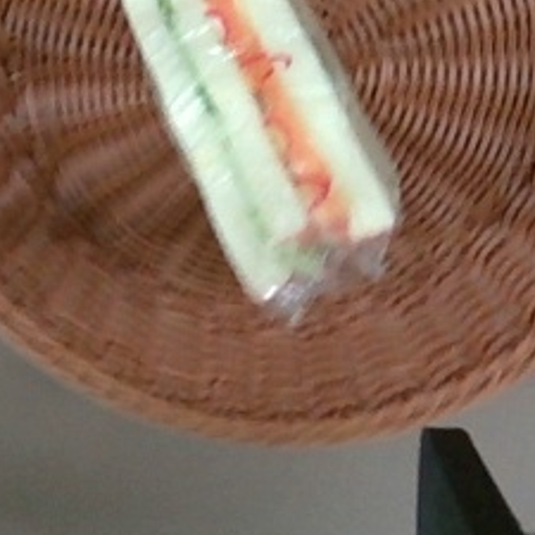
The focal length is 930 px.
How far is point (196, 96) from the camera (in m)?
0.290
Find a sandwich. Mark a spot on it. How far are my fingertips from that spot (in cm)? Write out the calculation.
Where the fingertips would meet: at (154, 440), depth ≈ 16.3 cm
Sandwich: at (253, 112), depth ≈ 27.9 cm
Forward = object depth - fingertip depth = 27.9 - 16.3 = 11.6 cm
Right of the fingertips ≈ 2.1 cm
Down from the fingertips ≈ -6.2 cm
Total distance = sqrt(forward^2 + right^2 + down^2) = sqrt(11.6^2 + 2.1^2 + (-6.2)^2) = 13.3 cm
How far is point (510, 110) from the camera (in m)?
0.363
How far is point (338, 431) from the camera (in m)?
0.365
